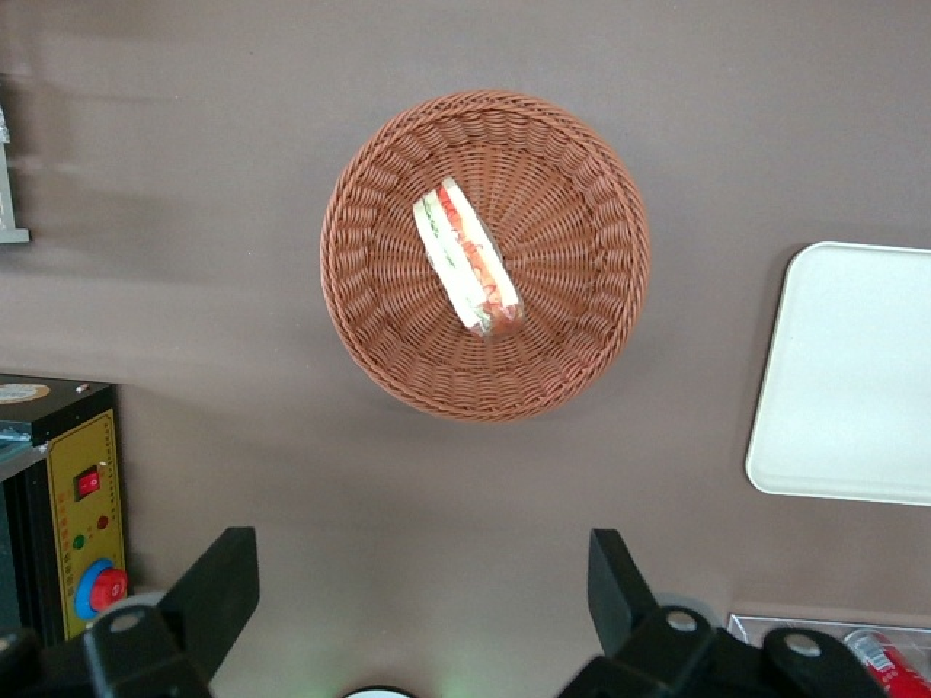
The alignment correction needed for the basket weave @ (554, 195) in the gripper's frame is 0.09 m right and 0.14 m up.
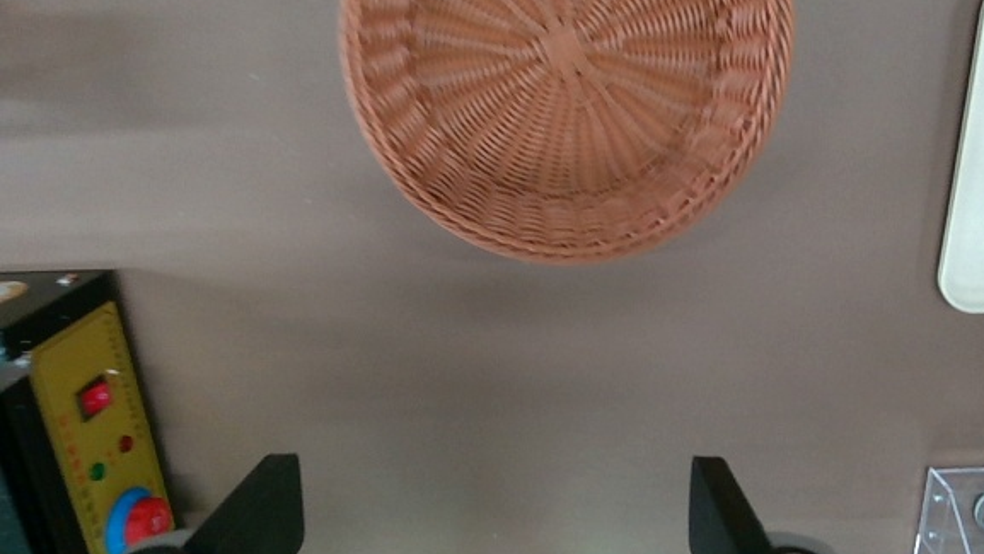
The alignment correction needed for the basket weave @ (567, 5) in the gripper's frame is 0.03 m right and 0.17 m up.
